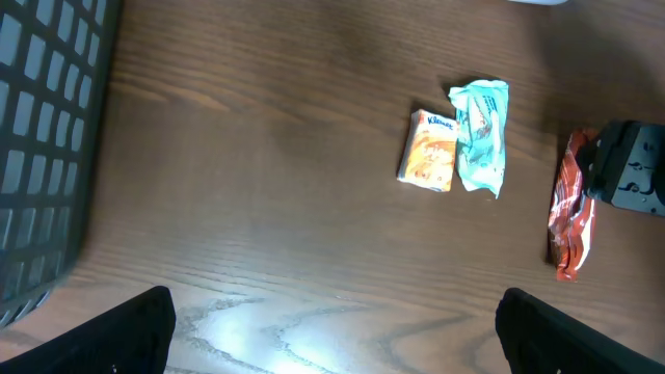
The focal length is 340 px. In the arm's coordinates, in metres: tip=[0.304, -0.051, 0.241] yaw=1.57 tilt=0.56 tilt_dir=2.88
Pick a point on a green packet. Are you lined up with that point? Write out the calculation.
Green packet: pixel (479, 99)
Going straight down, the gripper lands at: (293, 241)
Offset right in the image ~ 0.180 m
Offset up in the image ~ 0.144 m
Image right, in the arm's axes = (cos(yaw), sin(yaw)) = (cos(1.57), sin(1.57)) = (0.001, 1.000)
Image up, in the arm's axes = (-sin(yaw), cos(yaw)) = (-1.000, 0.001)
Move = offset right * image right + offset up * image up = 0.180 * (0.001, 1.000) + 0.144 * (-1.000, 0.001) = (-0.144, 0.180) m
Goal = tip + move = (0.304, -0.051) + (-0.144, 0.180) = (0.160, 0.129) m
Distance to move = sqrt((-0.144)**2 + 0.180**2) = 0.231 m
Lined up (within 0.02 m)? 0.231 >= 0.02, so no
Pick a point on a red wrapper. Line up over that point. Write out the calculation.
Red wrapper: pixel (572, 223)
Going straight down, the gripper lands at: (293, 241)
Offset right in the image ~ 0.305 m
Offset up in the image ~ 0.020 m
Image right, in the arm's axes = (cos(yaw), sin(yaw)) = (cos(1.57), sin(1.57)) = (0.001, 1.000)
Image up, in the arm's axes = (-sin(yaw), cos(yaw)) = (-1.000, 0.001)
Move = offset right * image right + offset up * image up = 0.305 * (0.001, 1.000) + 0.020 * (-1.000, 0.001) = (-0.020, 0.305) m
Goal = tip + move = (0.304, -0.051) + (-0.020, 0.305) = (0.284, 0.254) m
Distance to move = sqrt((-0.020)**2 + 0.305**2) = 0.306 m
Already lined up (within 0.02 m)? 0.306 >= 0.02, so no
